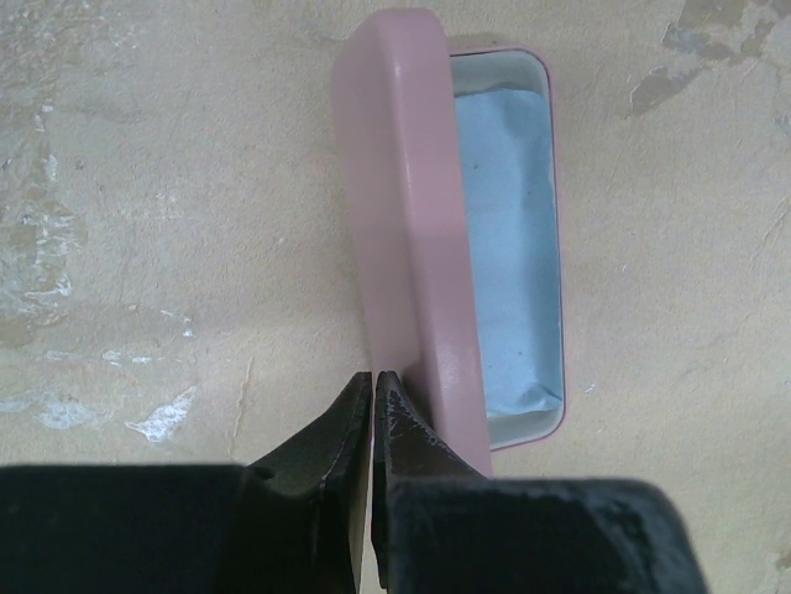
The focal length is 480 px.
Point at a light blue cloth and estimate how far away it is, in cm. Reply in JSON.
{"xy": [503, 123], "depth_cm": 18.4}
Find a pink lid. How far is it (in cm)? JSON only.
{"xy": [393, 111], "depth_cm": 10.4}
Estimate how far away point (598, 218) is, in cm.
21.0
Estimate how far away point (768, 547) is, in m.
0.285
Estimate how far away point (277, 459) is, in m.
0.080
